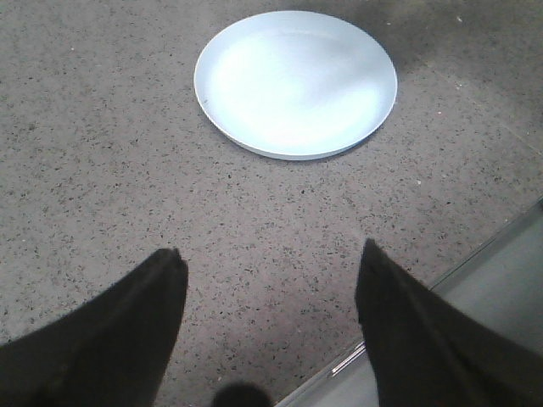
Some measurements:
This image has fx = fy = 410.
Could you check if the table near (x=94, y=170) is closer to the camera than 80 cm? yes
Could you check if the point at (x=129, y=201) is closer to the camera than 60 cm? yes
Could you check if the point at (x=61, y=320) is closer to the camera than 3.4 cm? no
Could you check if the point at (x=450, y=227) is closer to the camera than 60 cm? yes
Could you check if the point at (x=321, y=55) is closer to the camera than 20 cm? no
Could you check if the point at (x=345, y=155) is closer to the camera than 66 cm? yes
